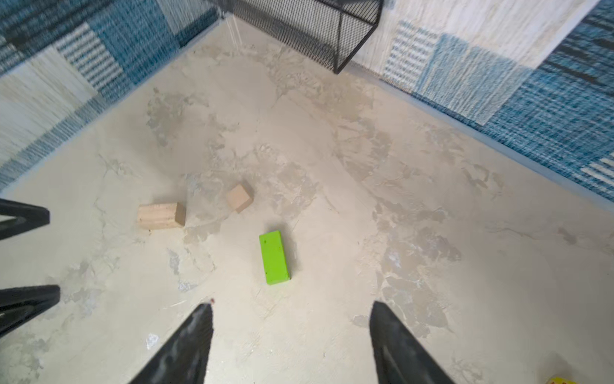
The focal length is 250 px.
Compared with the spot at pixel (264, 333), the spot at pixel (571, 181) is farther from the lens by 8.2 cm.
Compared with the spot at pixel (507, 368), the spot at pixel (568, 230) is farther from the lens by 5.8 cm.
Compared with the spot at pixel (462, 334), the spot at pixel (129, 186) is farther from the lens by 7.8 cm.
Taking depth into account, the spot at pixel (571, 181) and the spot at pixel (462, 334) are 29.4 cm apart.
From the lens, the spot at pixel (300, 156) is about 42.2 cm away.
